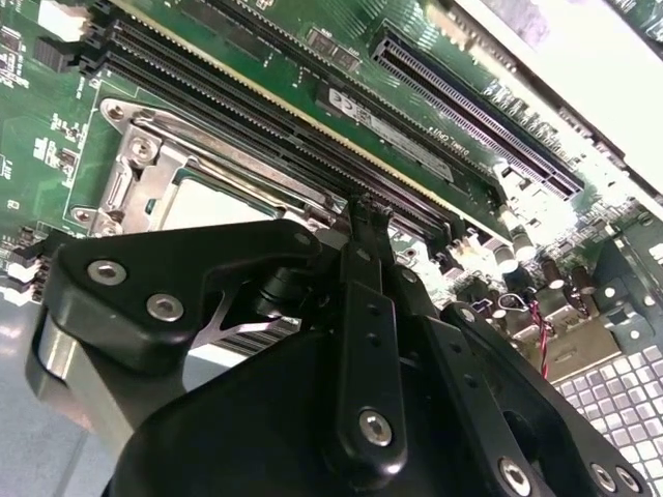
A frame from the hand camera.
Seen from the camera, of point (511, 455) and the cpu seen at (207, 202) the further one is the cpu seen at (207, 202).
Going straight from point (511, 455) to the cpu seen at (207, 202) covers 125 millimetres.
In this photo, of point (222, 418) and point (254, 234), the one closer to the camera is point (222, 418).
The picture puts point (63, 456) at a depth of 171 millimetres.
